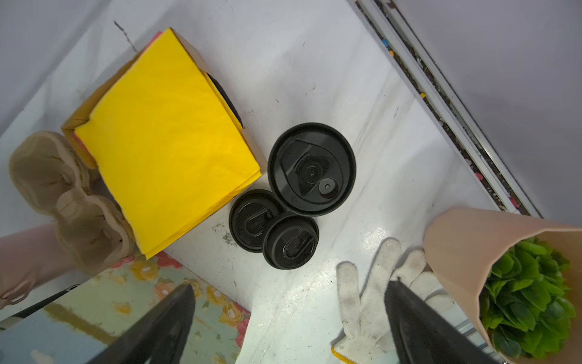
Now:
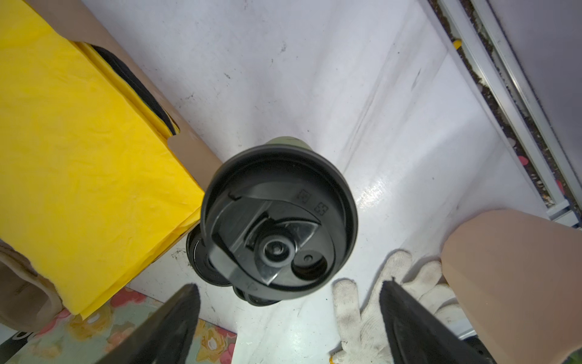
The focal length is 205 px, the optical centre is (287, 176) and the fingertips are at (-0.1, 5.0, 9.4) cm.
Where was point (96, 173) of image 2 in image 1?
[190, 148]
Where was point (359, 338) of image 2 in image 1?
[358, 322]
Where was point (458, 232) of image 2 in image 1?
[435, 225]
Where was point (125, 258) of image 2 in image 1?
[191, 210]
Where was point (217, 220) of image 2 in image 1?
[282, 153]
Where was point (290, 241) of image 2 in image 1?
[320, 167]
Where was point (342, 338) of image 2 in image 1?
[343, 319]
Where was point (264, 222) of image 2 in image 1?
[306, 156]
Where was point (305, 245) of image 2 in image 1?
[327, 174]
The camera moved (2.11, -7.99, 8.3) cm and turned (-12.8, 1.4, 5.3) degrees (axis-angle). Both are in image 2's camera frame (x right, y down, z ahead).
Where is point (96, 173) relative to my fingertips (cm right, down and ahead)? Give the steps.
In image 1: (190, 148)
Lens distortion: small
Corrected for the turn = (190, 148) rotated by (12.8, -1.4, -5.3) degrees = (174, 109)
Parallax in x = 174 - 96 = 78 px
Pixels from centre = 174 - 287 = -113 px
Depth = (focal length * move right - pixels from centre * move ahead) / parallax = (205 * 2.11 - (-113) * 8.3) / 78 = (432.55 - (-937.9)) / 78 = 1370.45 / 78 = 17.6 cm
Right of the camera = (x - centre x) * depth / focal length = (96 - 287) * 17.6 / 205 = -16.4 cm
Down from the camera = (y - centre y) * depth / focal length = (173 - 176) * 17.6 / 205 = -0.3 cm
Offset = (right, down, depth) - fingertips = (-16.4, -0.3, 17.6) - (-0.1, 5.0, 9.4) = (-16.3, -5.3, 8.2) cm
Is that point where the fingertips would close? no
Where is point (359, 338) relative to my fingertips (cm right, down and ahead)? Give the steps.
In image 1: (358, 322)
Lens distortion: small
Corrected for the turn = (358, 322) rotated by (12.8, -1.4, -5.3) degrees = (354, 255)
Parallax in y = 255 - 338 = -83 px
Pixels from centre = 255 - 176 = 79 px
Depth = (focal length * move down - pixels from centre * move ahead) / parallax = (205 * (-7.99) - 79 * 8.3) / (-83) = (-1637.95 - 655.7) / (-83) = -2293.65 / (-83) = 27.6 cm
Right of the camera ~ 9.8 cm
Down from the camera ~ 20.5 cm
Offset = (right, down, depth) - fingertips = (9.8, 20.5, 27.6) - (-0.1, 5.0, 9.4) = (9.9, 15.5, 18.2) cm
Is that point where the fingertips would close? no
